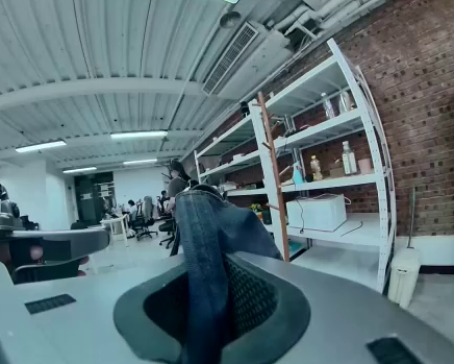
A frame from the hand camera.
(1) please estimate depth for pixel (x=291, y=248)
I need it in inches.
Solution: ~71.8 inches
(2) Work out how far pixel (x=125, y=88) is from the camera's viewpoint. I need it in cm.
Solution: ~171.4 centimetres
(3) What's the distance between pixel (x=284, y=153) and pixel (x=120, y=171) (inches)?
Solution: ~203.8 inches
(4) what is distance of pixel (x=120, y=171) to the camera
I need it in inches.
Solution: ~185.4 inches
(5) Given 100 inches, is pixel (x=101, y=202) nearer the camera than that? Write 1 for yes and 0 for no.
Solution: 0
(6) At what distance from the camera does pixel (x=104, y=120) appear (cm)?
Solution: ~257.0 centimetres
